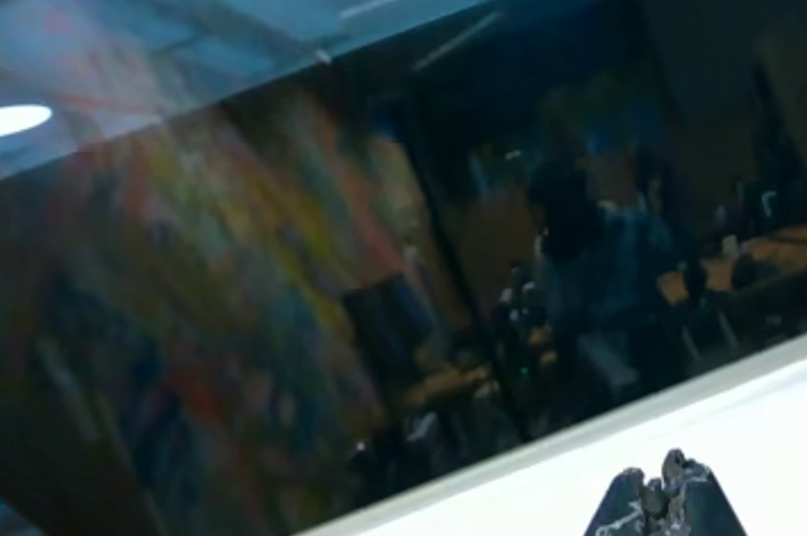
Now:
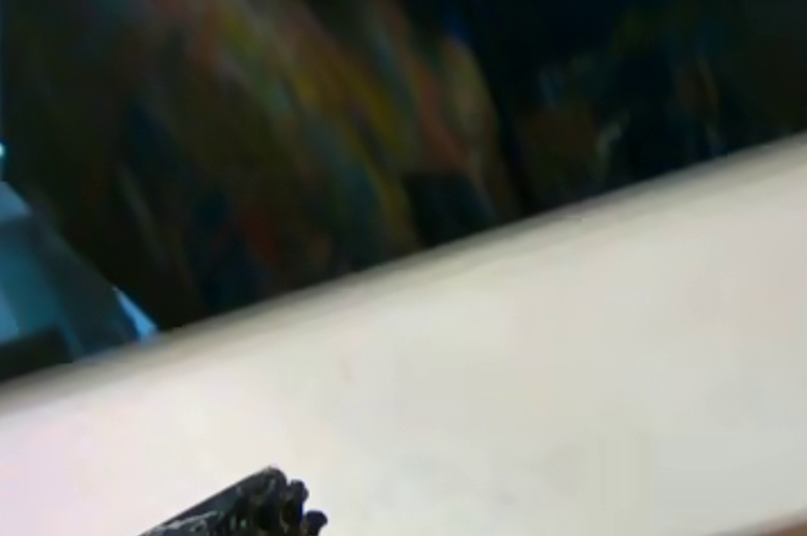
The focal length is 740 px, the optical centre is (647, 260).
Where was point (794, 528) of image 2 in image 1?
out of view
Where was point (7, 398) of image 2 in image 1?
out of view
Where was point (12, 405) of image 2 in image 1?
out of view
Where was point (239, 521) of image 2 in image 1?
on the gripper
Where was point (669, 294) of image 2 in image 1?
hidden
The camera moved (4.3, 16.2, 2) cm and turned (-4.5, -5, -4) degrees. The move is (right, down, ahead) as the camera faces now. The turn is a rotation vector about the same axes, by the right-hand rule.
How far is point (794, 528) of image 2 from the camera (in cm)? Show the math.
In image 1: out of view, so can't triangulate
Depth ≈ 76.5 cm
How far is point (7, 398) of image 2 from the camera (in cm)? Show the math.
In image 1: out of view, so can't triangulate
Depth ≈ 77.8 cm
